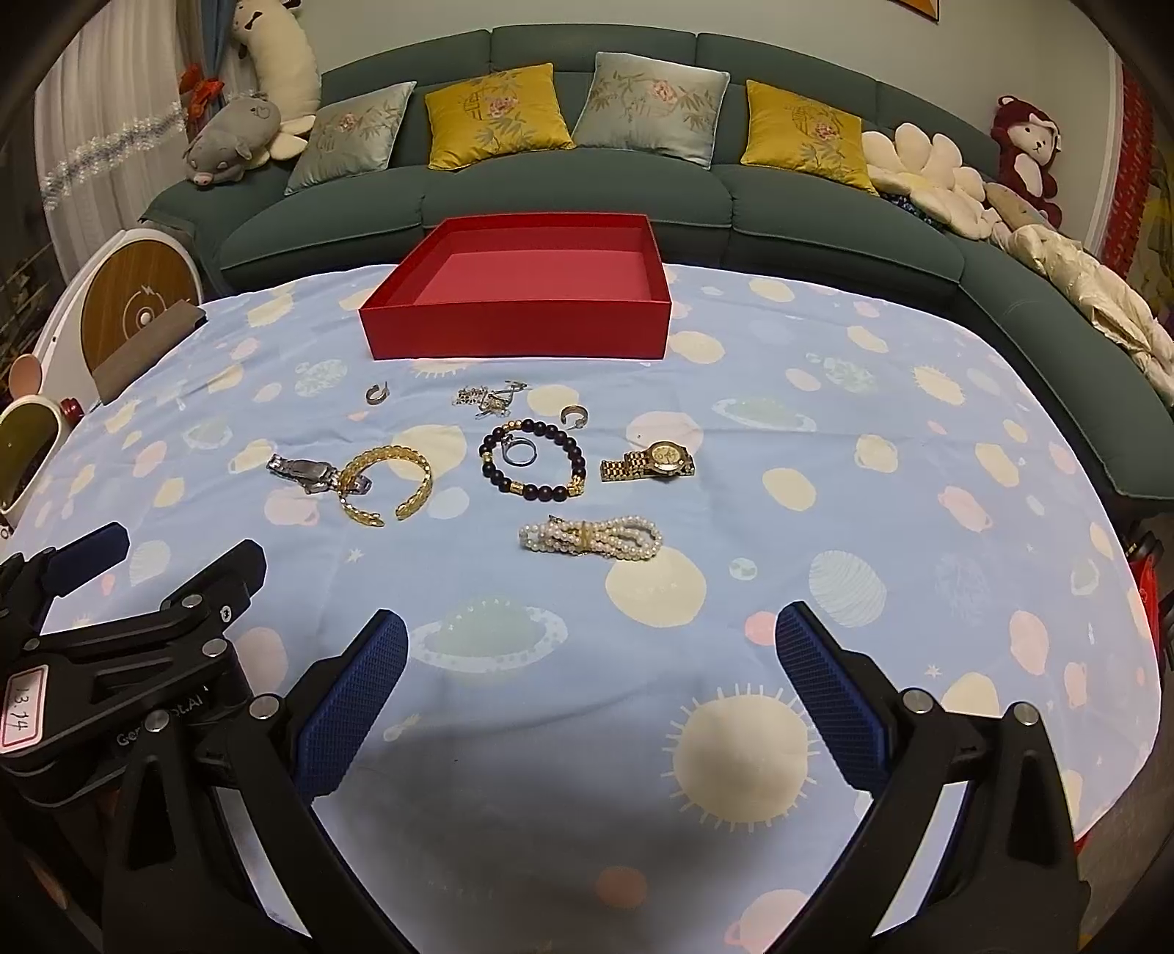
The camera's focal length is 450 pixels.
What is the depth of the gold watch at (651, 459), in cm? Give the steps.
True span ~ 5.2 cm
Endpoints: (601, 463), (691, 457)
Apparent span = sqrt((691 - 601)**2 + (463 - 457)**2) = 90 px
Distance from the camera = focal length * true span / apparent span = 450 * 5.2 / 90 = 26.0 cm
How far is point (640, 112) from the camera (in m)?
0.977
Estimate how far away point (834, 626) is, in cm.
19.2
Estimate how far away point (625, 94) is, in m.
0.967
